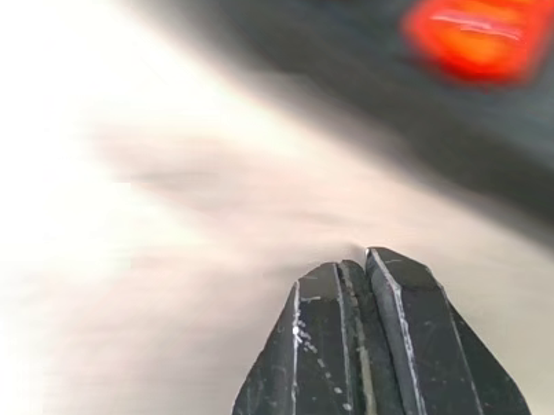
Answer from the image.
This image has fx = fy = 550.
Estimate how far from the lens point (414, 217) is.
I'd estimate 4.3 in.
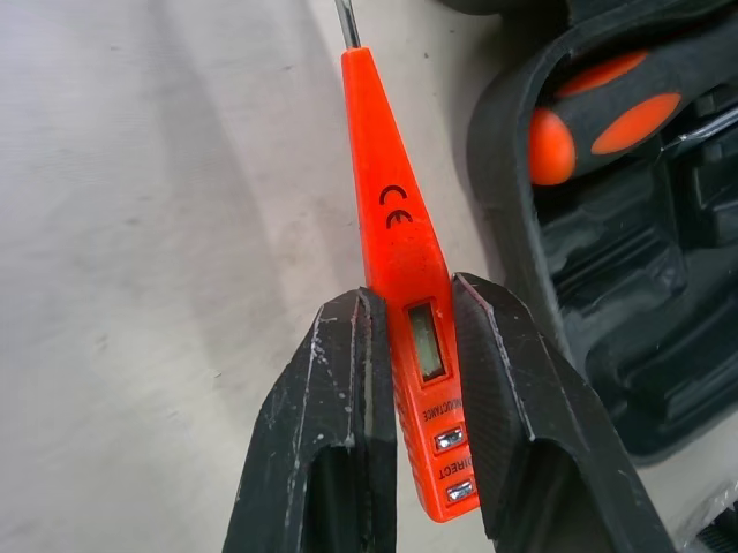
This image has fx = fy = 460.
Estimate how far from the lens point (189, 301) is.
I'd estimate 4.6 in.
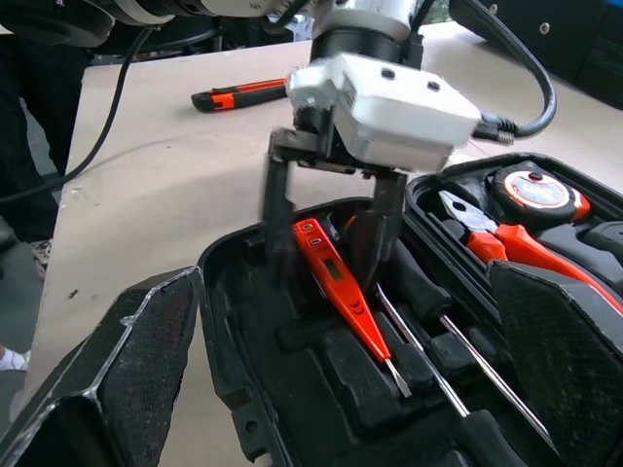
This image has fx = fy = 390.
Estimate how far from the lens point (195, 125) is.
I'd estimate 15.9 in.
